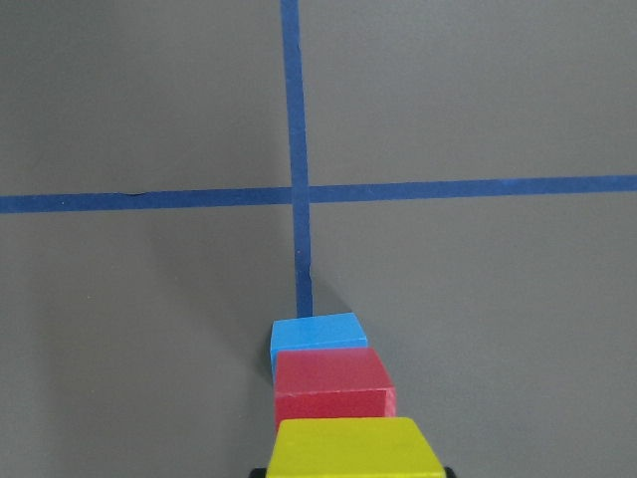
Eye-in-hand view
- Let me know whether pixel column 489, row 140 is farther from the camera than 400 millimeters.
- no
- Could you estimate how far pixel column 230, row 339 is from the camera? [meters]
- Pixel column 230, row 339 sits about 0.281 meters away.
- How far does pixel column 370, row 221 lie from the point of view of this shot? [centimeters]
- 27.8 centimeters or so.
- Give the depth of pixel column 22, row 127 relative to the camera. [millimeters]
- It's 260 millimeters away.
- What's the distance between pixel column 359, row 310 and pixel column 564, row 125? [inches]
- Estimated: 6.5 inches.
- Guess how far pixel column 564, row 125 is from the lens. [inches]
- Pixel column 564, row 125 sits about 10.9 inches away.
